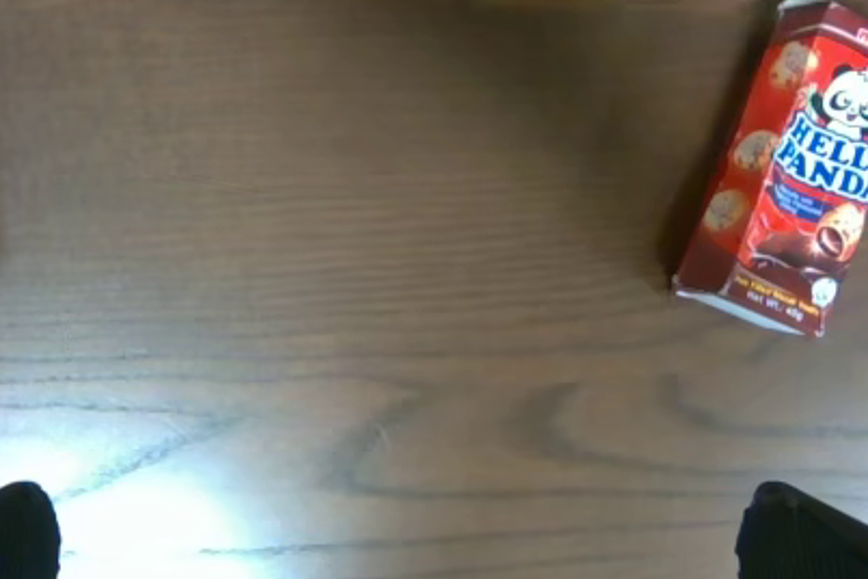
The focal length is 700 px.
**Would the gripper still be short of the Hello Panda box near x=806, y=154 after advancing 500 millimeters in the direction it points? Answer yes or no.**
no

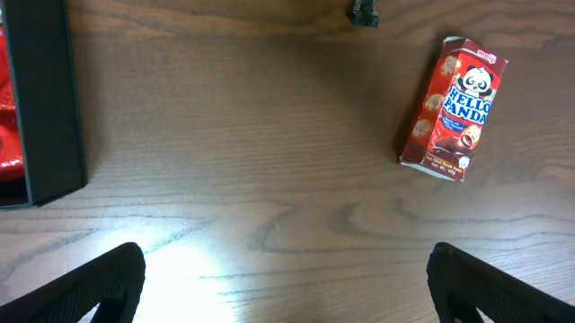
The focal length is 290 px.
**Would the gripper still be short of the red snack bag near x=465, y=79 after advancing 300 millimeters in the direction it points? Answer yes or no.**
no

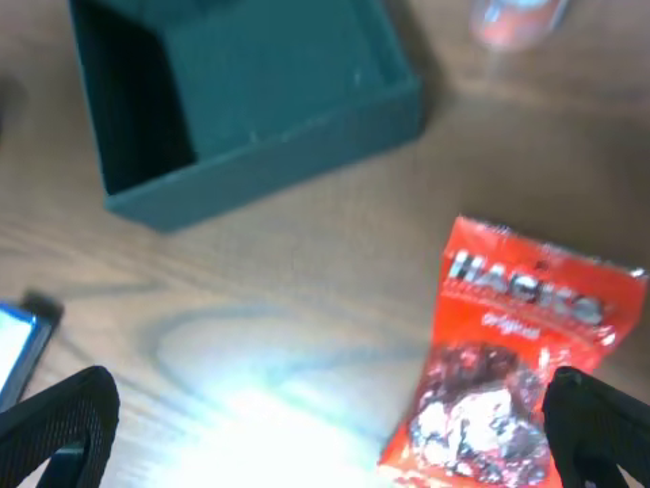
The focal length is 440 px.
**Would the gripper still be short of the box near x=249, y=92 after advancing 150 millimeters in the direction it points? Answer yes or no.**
yes

